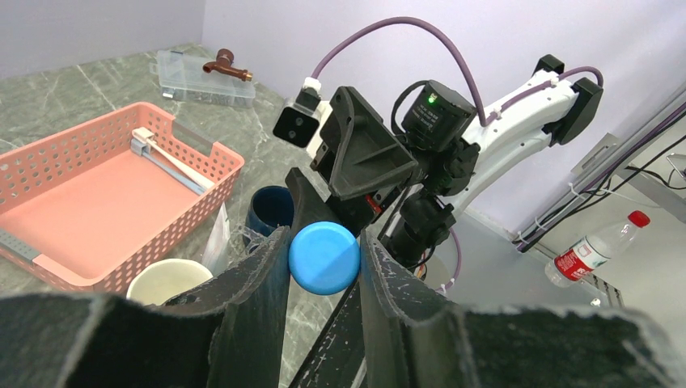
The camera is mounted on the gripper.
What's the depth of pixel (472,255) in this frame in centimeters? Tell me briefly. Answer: Approximately 75.2 cm.
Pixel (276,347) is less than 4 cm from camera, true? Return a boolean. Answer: False
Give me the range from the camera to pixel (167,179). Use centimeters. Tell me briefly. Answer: Around 58.7 cm.
